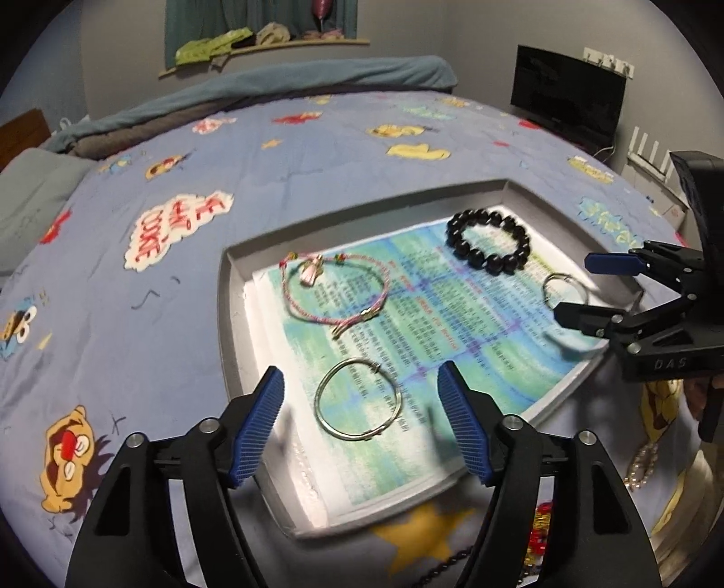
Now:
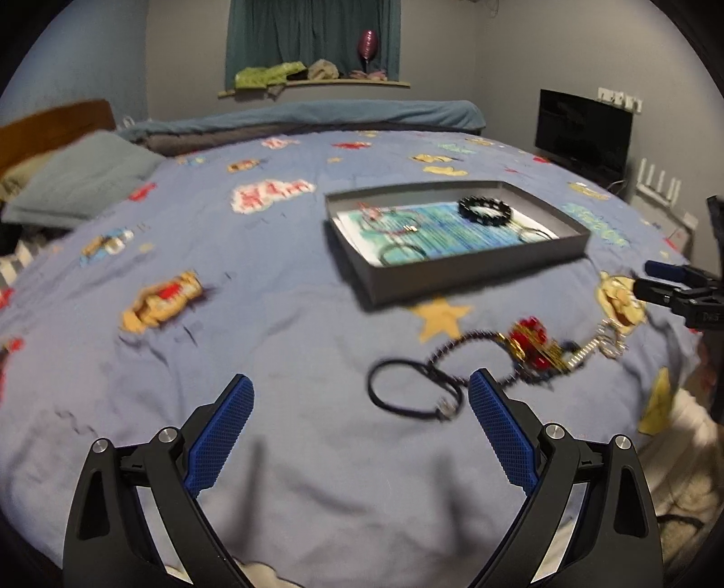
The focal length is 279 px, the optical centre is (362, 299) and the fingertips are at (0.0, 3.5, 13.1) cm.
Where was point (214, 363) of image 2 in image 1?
out of view
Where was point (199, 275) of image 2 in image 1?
[88, 415]
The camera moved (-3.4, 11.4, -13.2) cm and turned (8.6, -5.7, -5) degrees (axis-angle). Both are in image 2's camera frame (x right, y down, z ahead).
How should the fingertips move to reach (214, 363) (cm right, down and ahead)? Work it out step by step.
In image 1: out of view, so can't triangulate
Depth by eye ≈ 16.5 cm
Right of the camera ≈ -9.9 cm
Down from the camera ≈ 4.4 cm
Offset = (right, down, depth) - fingertips = (-9.9, 4.4, 16.5) - (0.0, 3.5, 13.1) = (-9.9, 0.9, 3.4) cm
Is that point where the fingertips would close? no
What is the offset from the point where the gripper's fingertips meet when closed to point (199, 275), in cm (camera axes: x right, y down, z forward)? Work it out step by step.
In image 1: (88, 415)
Lens distortion: too large to triangulate
Depth by eye ≈ 26.0 cm
Right of the camera ≈ -17.3 cm
Down from the camera ≈ -2.5 cm
Offset = (right, down, depth) - fingertips = (-17.3, -2.5, 26.0) - (0.0, 3.5, 13.1) = (-17.3, -6.0, 12.9) cm
Is that point where the fingertips would close? no
